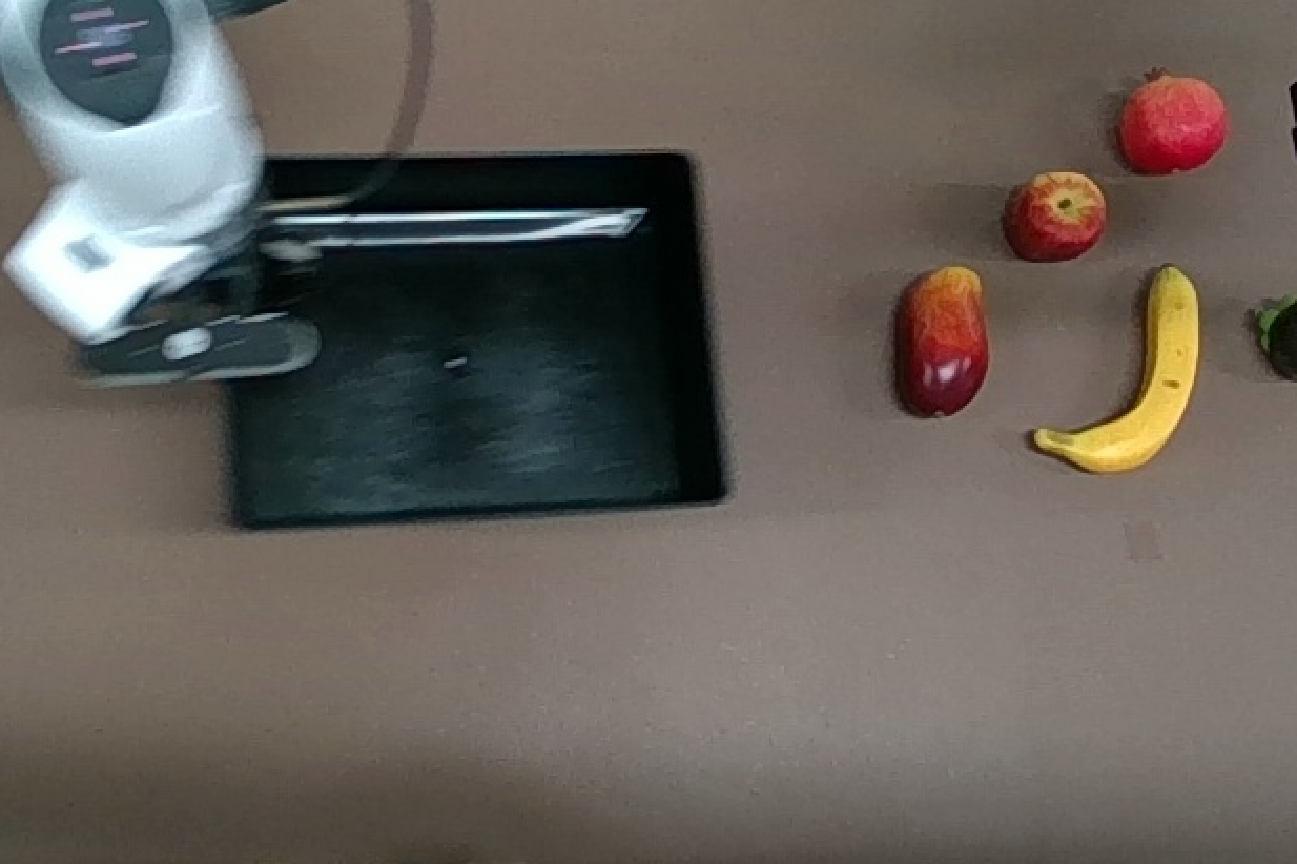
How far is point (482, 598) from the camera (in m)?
1.03
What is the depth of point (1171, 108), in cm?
108.7
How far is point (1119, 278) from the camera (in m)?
1.11
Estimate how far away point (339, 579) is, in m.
1.03
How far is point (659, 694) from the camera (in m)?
1.01
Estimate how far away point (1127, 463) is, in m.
1.03
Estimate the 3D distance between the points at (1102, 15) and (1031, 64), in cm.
8.1
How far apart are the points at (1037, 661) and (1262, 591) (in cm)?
18.7
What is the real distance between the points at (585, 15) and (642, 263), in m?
0.27
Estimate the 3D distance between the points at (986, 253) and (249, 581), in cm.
64.5
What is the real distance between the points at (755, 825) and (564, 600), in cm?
20.7
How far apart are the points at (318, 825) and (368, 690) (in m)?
0.10
